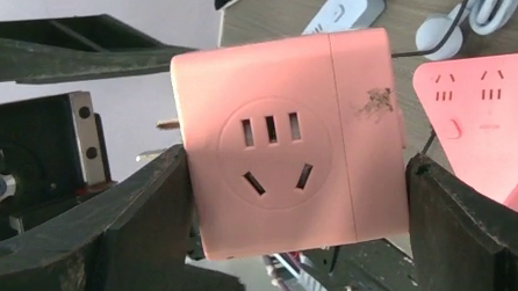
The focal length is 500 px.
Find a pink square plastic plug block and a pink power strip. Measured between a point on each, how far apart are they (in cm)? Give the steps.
Pink square plastic plug block: at (288, 110), depth ~ 12.8 cm
Pink power strip: at (511, 104), depth ~ 34.6 cm
Gap across the image ~ 14.4 cm
Depth gap = 34.6 - 12.8 = 21.8 cm
Total distance = sqrt(gap across the image**2 + depth gap**2) = sqrt(14.4**2 + 21.8**2) = 26.1 cm
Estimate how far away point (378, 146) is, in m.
0.131
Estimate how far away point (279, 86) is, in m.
0.127
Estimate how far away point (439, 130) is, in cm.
39.3
